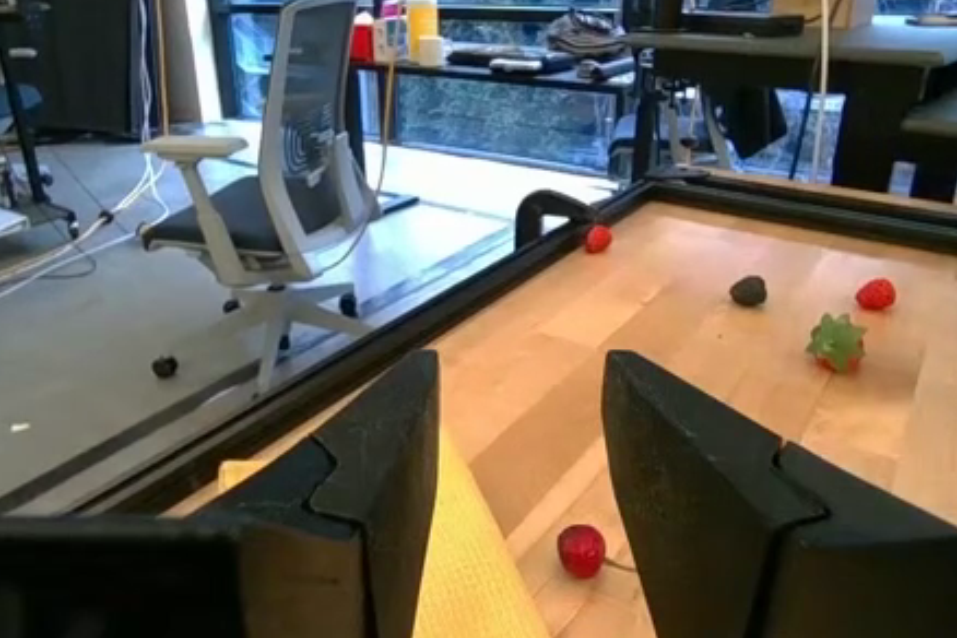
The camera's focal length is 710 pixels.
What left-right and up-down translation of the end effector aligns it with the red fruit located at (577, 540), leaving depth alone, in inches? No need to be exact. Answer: right by 2, then down by 7
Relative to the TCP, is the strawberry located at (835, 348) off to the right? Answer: Yes
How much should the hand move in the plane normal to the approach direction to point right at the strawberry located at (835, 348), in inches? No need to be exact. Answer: right by 9, then down by 6
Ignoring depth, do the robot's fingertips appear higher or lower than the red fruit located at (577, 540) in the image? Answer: Higher
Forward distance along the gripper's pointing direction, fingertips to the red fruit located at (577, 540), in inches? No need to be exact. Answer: 6
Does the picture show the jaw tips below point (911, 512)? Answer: No
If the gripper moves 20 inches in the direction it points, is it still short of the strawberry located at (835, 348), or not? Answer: No
